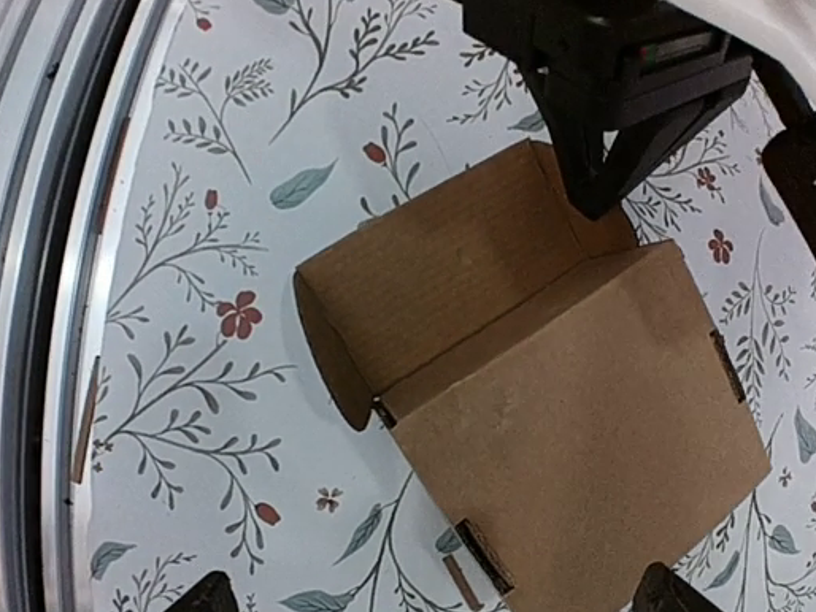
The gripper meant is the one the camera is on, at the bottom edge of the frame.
| the box near <538, 354> offset left or right of the jaws (centimeters; use signs: + is left) | -3.1 |
| the small brown strip near <453, 568> offset left or right of the jaws (centimeters; positive means left) | -0.9 |
| the small brown strip near <453, 568> forward separation from the gripper tips along the gripper's axis (centimeters) | 8.7 |
| vertical aim offset for the box near <538, 354>, gripper frame (centimeters; use signs: + is up) | +1.4 |
| the box near <538, 354> depth along approach from the gripper tips (centimeters) | 7.4 |
